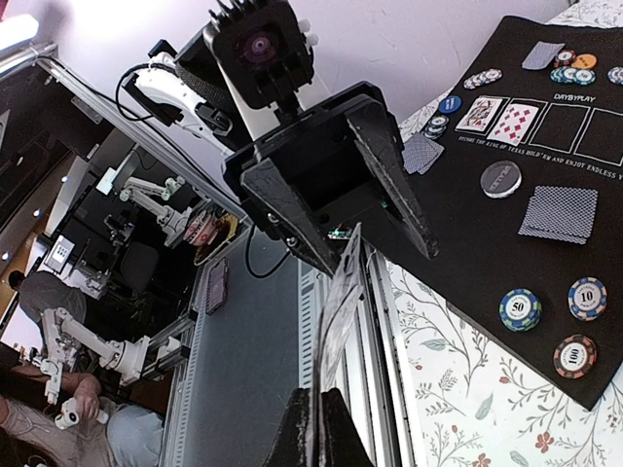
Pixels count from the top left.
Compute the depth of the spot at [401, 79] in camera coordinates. 66.6 cm.
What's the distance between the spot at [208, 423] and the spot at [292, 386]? 23.1 cm.
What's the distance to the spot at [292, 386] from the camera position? 46.1 cm.
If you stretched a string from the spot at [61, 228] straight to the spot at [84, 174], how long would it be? 83.6 cm.
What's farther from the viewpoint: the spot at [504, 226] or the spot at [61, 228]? The spot at [61, 228].
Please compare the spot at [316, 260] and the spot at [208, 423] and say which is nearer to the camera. The spot at [316, 260].
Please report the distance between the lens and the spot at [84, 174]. 354.8 cm.
